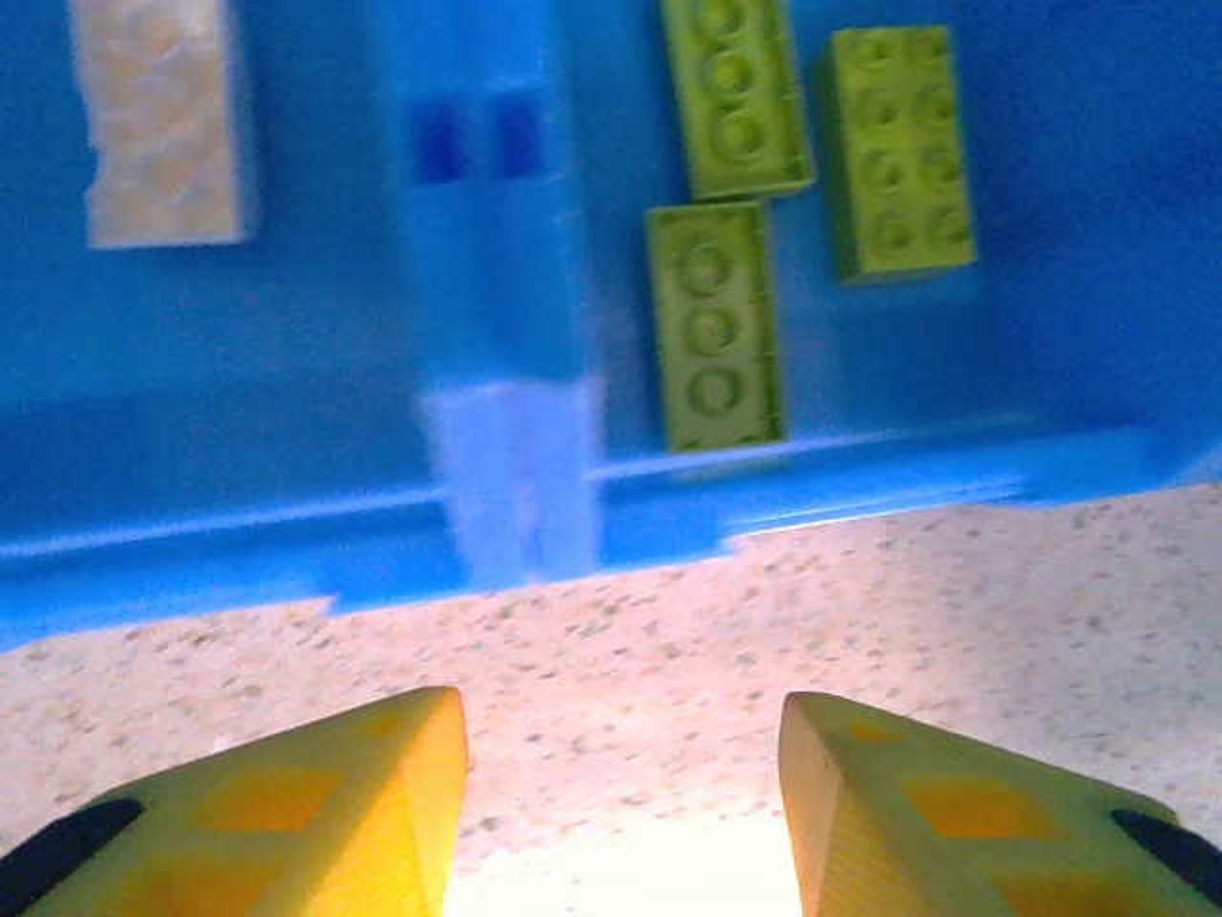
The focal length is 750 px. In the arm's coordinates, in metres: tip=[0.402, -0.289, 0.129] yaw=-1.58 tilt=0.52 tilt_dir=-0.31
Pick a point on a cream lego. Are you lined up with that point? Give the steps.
Cream lego: pixel (163, 125)
Going straight down, the gripper lands at: (555, 592)
Offset right in the image ≈ -0.092 m
Offset up in the image ≈ 0.112 m
Image right, in the arm's axes = (cos(yaw), sin(yaw)) = (cos(-1.58), sin(-1.58)) = (-0.009, -1.000)
Image up, in the arm's axes = (-sin(yaw), cos(yaw)) = (1.000, -0.009)
Move = offset right · image right + offset up · image up = -0.092 · (-0.009, -1.000) + 0.112 · (1.000, -0.009) = (0.113, 0.091) m
Goal = tip + move = (0.402, -0.289) + (0.113, 0.091) = (0.515, -0.198) m
Length of the move = √(0.113² + 0.091²) = 0.145 m
Lined up (within 0.02 m)? 0.145 ≥ 0.02, so no
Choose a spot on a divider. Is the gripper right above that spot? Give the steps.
Divider: pixel (501, 287)
Going straight down, the gripper lands at: (555, 592)
Offset right in the image ≈ -0.015 m
Offset up in the image ≈ 0.055 m
Image right, in the arm's axes = (cos(yaw), sin(yaw)) = (cos(-1.58), sin(-1.58)) = (-0.009, -1.000)
Image up, in the arm's axes = (-sin(yaw), cos(yaw)) = (1.000, -0.009)
Move = offset right · image right + offset up · image up = -0.015 · (-0.009, -1.000) + 0.055 · (1.000, -0.009) = (0.055, 0.015) m
Goal = tip + move = (0.402, -0.289) + (0.055, 0.015) = (0.457, -0.274) m
Length of the move = √(0.055² + 0.015²) = 0.057 m
Lined up (within 0.02 m)? 0.057 ≥ 0.02, so no
